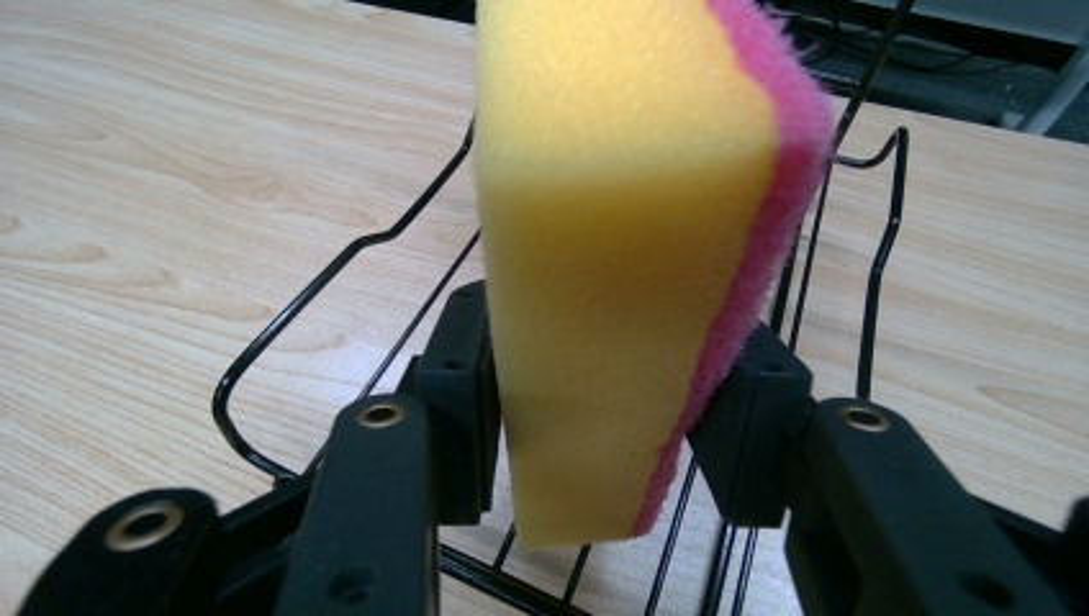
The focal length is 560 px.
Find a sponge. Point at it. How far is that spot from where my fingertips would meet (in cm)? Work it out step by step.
Where the fingertips would meet: at (587, 340), depth ≈ 11.2 cm
Sponge: at (656, 119), depth ≈ 4.1 cm
Forward = object depth − fingertip depth = 4.1 − 11.2 = -7.1 cm
Right of the fingertips ≈ -0.1 cm
Down from the fingertips ≈ -2.0 cm
Total distance = √(forward² + right² + down²) = √((-7.1)² + (-0.1)² + (-2.0)²) = 7.4 cm
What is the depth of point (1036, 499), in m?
0.171
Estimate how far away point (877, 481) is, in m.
0.060
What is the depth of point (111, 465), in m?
0.177
